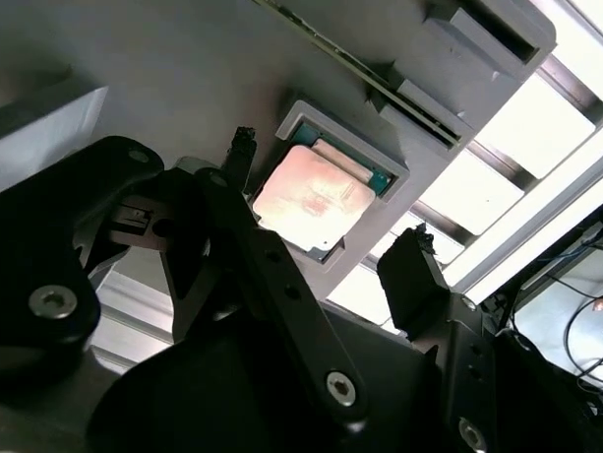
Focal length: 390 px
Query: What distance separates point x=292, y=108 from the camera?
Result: 15 cm
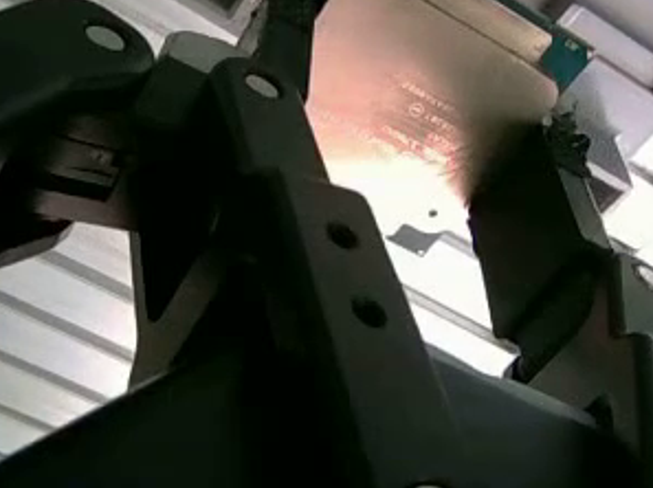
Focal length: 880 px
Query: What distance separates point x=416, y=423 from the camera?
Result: 7 cm
